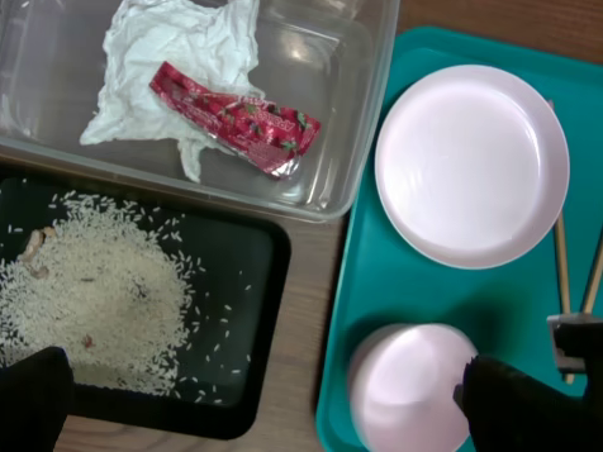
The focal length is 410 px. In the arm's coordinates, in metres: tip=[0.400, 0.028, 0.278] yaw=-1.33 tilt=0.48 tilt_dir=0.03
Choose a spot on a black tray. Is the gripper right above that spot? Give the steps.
Black tray: pixel (241, 244)
Spot straight below the gripper: (235, 266)
Gap right in the picture ~ 0.004 m
Gap up in the picture ~ 0.020 m
Picture right, in the arm's axes = (cos(yaw), sin(yaw)) = (cos(-1.33), sin(-1.33)) = (0.238, -0.971)
Picture up, in the arm's axes = (-sin(yaw), cos(yaw)) = (0.971, 0.238)
Move = gap right * picture right + gap up * picture up = 0.004 * (0.238, -0.971) + 0.020 * (0.971, 0.238) = (0.020, 0.001) m
Target = tip + move = (0.400, 0.028) + (0.020, 0.001) = (0.420, 0.029) m
Length of the move = sqrt(0.020**2 + 0.001**2) = 0.02002 m
Lined up (within 0.02 m)? 0.02002 >= 0.02, so no
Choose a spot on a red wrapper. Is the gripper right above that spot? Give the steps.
Red wrapper: pixel (270, 133)
Spot straight below the gripper: (235, 266)
Gap right in the picture ~ 0.026 m
Gap up in the picture ~ 0.113 m
Picture right, in the arm's axes = (cos(yaw), sin(yaw)) = (cos(-1.33), sin(-1.33)) = (0.238, -0.971)
Picture up, in the arm's axes = (-sin(yaw), cos(yaw)) = (0.971, 0.238)
Move = gap right * picture right + gap up * picture up = 0.026 * (0.238, -0.971) + 0.113 * (0.971, 0.238) = (0.116, 0.002) m
Target = tip + move = (0.400, 0.028) + (0.116, 0.002) = (0.516, 0.030) m
Length of the move = sqrt(0.116**2 + 0.002**2) = 0.116 m
Lined up (within 0.02 m)? 0.116 >= 0.02, so no
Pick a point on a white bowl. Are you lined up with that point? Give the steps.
White bowl: pixel (473, 156)
Spot straight below the gripper: (235, 266)
Gap right in the picture ~ 0.224 m
Gap up in the picture ~ 0.106 m
Picture right, in the arm's axes = (cos(yaw), sin(yaw)) = (cos(-1.33), sin(-1.33)) = (0.238, -0.971)
Picture up, in the arm's axes = (-sin(yaw), cos(yaw)) = (0.971, 0.238)
Move = gap right * picture right + gap up * picture up = 0.224 * (0.238, -0.971) + 0.106 * (0.971, 0.238) = (0.156, -0.192) m
Target = tip + move = (0.400, 0.028) + (0.156, -0.192) = (0.556, -0.164) m
Length of the move = sqrt(0.156**2 + (-0.192)**2) = 0.247 m
Lined up (within 0.02 m)? 0.247 >= 0.02, so no
